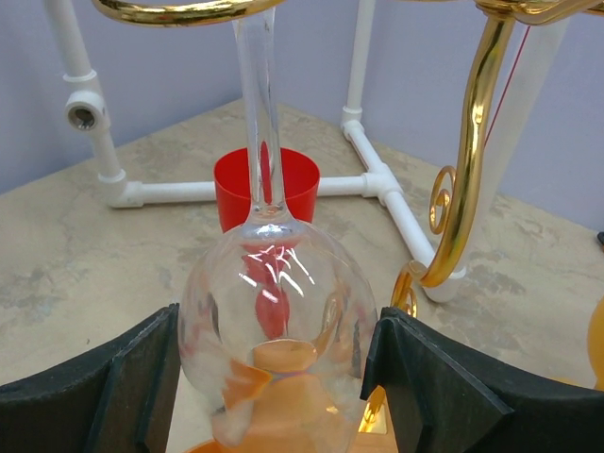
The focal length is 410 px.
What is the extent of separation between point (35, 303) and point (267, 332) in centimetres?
39.5

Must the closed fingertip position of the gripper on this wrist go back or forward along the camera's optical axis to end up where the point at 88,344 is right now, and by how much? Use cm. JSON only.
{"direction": "forward", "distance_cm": 22.8}

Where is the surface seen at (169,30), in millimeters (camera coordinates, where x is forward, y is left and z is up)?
(663, 217, 320)

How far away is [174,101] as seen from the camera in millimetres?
728

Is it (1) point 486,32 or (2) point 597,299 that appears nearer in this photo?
(1) point 486,32

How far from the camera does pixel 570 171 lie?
55.5 centimetres

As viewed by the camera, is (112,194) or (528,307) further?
(112,194)

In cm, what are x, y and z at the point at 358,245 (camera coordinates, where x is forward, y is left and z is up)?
(50.8, -6.8, -2.4)

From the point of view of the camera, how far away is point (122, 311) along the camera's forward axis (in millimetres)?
407

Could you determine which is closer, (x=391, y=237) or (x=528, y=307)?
(x=528, y=307)

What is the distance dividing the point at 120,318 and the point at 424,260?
1.071ft

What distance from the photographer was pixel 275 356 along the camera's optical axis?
0.384 feet

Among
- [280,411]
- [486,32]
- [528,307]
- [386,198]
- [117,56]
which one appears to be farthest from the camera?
[117,56]

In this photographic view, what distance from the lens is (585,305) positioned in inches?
18.07

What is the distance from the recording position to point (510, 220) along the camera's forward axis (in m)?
0.572

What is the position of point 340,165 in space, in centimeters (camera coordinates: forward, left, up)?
(65.0, -5.9, 9.6)

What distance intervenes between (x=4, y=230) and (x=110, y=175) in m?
0.146

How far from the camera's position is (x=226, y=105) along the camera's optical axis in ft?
2.599

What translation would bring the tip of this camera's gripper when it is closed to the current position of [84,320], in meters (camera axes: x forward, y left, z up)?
(0.248, 0.209, -0.065)

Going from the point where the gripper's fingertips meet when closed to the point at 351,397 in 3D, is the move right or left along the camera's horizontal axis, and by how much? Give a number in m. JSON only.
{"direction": "right", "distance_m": 0.023}

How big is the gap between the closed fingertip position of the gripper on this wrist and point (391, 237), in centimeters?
39.5

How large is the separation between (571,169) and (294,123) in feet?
1.428

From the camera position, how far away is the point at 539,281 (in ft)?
1.587

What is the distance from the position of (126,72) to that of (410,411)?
2.210 ft

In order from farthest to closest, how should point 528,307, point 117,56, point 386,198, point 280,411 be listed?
1. point 117,56
2. point 386,198
3. point 528,307
4. point 280,411

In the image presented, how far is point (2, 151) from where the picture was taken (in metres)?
0.543

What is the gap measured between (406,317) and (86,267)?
0.424 meters
